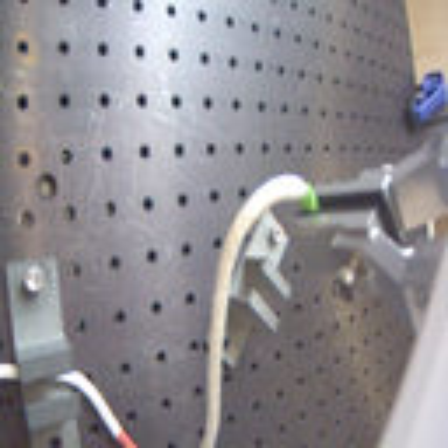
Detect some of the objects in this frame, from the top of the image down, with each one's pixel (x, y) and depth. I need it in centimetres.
- blue plastic part: [432, 92]; 43.8 cm
- gray metal bracket: [257, 274]; 26.1 cm
- gray metal bracket: [36, 323]; 17.2 cm

